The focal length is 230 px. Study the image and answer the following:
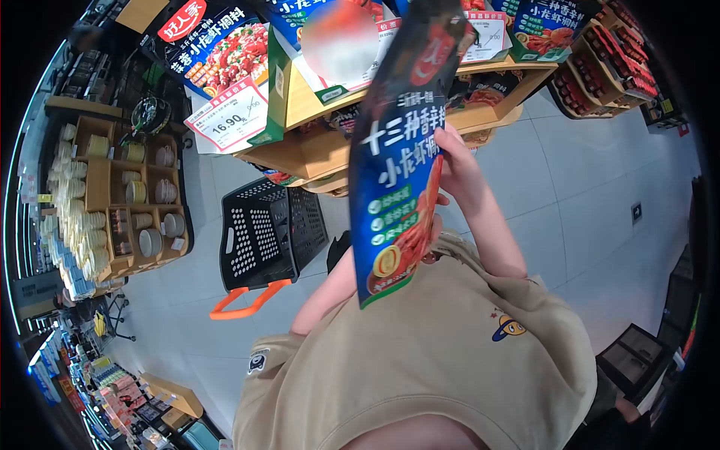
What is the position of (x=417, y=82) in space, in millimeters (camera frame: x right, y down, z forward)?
(45, -112, 139)

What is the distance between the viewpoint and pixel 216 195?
168.6cm

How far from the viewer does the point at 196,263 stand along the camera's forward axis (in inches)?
66.63

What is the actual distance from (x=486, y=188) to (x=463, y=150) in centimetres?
7.5

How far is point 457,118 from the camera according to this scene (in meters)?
0.625

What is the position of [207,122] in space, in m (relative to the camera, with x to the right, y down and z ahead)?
(-0.246, -0.184, 0.287)

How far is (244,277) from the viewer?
1046mm

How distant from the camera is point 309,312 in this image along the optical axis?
35.8 centimetres

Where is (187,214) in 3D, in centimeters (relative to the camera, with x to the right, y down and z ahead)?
(-158.2, -18.5, 171.9)

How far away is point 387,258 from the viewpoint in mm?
187

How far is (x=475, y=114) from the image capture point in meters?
0.623

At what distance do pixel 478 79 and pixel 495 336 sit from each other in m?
0.623

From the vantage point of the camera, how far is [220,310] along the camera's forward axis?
0.699 metres

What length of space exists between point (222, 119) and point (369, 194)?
0.318 m

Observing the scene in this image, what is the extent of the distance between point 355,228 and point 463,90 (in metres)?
0.535

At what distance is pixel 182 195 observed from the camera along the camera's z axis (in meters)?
1.744
